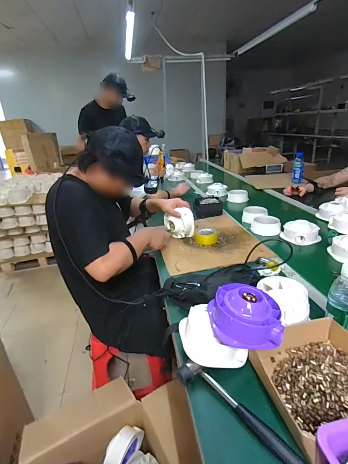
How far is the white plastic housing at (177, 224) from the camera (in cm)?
113.0
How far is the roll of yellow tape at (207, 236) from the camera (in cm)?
111.2
